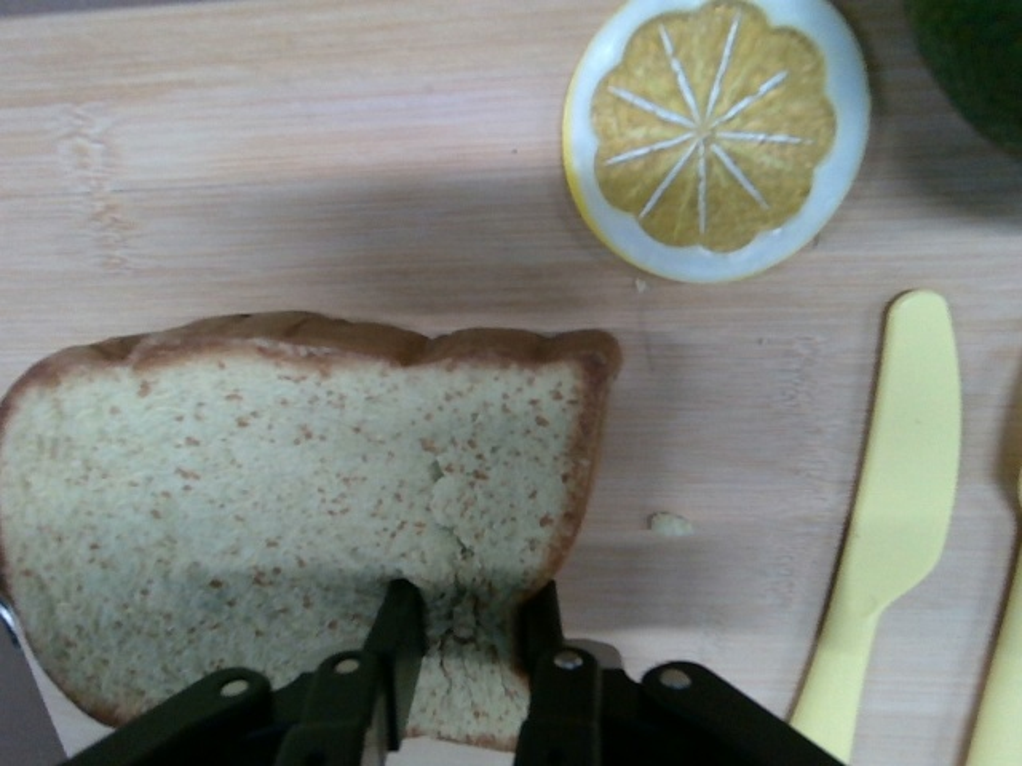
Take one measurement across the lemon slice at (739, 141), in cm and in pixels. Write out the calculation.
Actual span ≈ 5.8 cm
Edge pixels: (564, 141), (864, 141)
Span in the image = 864 - 564 = 300 px
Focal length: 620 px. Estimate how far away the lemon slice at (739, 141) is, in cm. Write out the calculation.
Distance from the camera = focal length · actual span / span in the image = 620 · 5.8 / 300 = 12.0 cm
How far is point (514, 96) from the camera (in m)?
0.124
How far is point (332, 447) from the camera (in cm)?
13.3
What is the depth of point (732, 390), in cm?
14.2
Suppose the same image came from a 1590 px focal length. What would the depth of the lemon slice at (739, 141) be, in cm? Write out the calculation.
Distance from the camera = focal length · actual span / span in the image = 1590 · 5.8 / 300 = 30.7 cm
